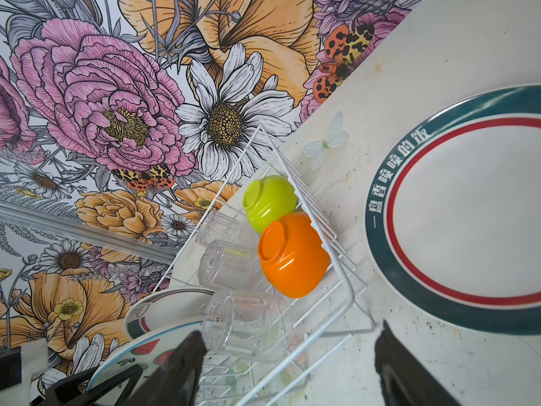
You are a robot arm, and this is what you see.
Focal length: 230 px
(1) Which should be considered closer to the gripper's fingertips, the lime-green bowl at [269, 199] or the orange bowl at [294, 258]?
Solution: The orange bowl
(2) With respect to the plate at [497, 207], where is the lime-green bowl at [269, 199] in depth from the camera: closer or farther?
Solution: Farther
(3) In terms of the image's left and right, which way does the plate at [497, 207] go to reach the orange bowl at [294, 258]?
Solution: Left
